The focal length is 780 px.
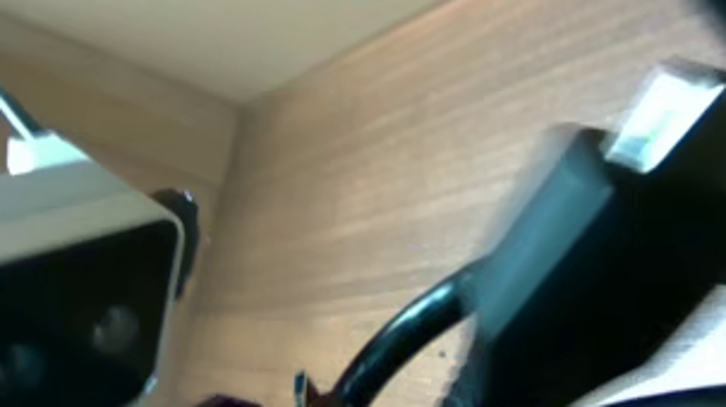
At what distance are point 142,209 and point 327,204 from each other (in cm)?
62.3

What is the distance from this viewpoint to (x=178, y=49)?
886 mm

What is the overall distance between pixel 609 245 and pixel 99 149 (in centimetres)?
91.6

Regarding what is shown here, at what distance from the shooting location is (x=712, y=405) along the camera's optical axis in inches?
3.05

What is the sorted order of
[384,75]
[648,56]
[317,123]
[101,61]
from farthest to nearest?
[101,61] → [317,123] → [384,75] → [648,56]

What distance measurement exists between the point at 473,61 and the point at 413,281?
0.176 m

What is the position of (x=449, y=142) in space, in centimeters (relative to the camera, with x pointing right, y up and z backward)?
(6.6, 4.7, -60.5)

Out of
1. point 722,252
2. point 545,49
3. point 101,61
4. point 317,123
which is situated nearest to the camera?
point 722,252

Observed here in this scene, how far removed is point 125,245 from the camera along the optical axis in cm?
12.2

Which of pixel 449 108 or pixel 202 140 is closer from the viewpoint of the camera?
pixel 449 108

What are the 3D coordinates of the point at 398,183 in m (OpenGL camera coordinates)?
(0.029, 0.017, -0.648)

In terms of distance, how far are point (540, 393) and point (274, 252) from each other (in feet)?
2.406

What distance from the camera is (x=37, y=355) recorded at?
0.381 feet

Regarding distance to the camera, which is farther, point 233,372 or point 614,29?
point 233,372

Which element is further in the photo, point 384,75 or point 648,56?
point 384,75

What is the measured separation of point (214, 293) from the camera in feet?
3.042

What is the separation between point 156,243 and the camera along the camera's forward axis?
0.127m

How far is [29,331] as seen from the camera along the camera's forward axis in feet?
0.370

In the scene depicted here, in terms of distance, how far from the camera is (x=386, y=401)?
0.571 meters

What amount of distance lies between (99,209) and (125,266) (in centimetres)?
1.0

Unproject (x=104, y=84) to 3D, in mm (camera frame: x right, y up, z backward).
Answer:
(-316, 145, -935)

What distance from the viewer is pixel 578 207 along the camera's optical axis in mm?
89
